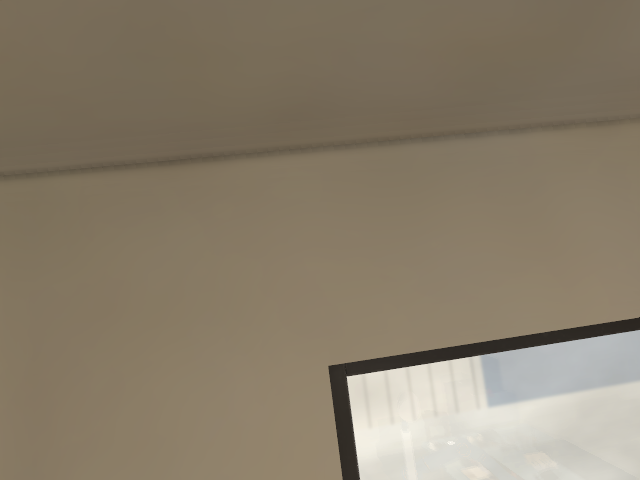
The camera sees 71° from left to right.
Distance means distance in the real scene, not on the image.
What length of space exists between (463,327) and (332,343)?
0.311 m

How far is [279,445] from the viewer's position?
981 mm

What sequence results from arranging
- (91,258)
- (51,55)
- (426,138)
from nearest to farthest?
(51,55)
(91,258)
(426,138)

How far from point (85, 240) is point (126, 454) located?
0.460m

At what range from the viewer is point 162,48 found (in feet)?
1.812

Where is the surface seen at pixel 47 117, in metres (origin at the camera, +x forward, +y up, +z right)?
(0.706, 0.192, -0.426)

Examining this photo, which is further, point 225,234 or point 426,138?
point 426,138

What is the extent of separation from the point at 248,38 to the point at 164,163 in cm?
53.0

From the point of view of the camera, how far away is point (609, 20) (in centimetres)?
62.7

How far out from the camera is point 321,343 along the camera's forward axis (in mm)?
1013

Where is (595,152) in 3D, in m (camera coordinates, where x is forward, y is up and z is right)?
(1.140, 0.221, 0.696)

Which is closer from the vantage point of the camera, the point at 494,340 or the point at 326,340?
the point at 326,340

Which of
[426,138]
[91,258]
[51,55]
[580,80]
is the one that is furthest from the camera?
[426,138]

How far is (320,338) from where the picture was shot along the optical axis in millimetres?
1014

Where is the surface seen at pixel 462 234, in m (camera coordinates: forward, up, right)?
(1.077, 0.013, 0.340)

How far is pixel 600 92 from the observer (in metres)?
0.927

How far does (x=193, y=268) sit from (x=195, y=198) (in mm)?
156

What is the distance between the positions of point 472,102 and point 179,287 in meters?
0.721

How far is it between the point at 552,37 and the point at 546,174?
53.0 cm

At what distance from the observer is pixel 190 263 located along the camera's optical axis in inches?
39.20

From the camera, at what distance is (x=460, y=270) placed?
1.068m

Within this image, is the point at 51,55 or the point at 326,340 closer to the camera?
the point at 51,55

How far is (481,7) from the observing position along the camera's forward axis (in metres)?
0.553
